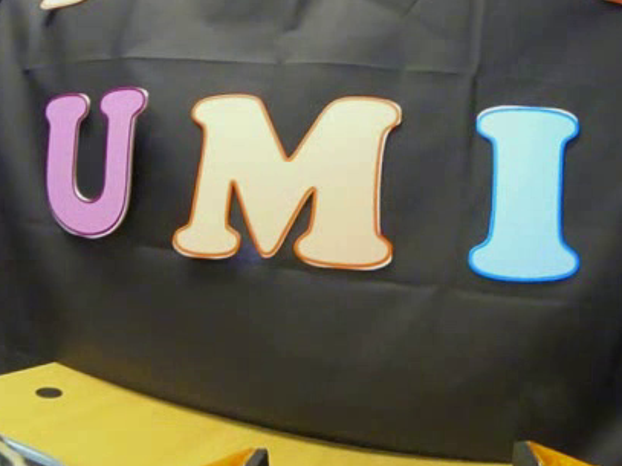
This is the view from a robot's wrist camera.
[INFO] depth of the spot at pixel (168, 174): 85.2 cm
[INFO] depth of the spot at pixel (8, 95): 98.0 cm
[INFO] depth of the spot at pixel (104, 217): 87.0 cm
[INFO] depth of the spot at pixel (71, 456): 61.9 cm
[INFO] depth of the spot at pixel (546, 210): 70.5 cm
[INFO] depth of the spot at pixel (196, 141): 84.3 cm
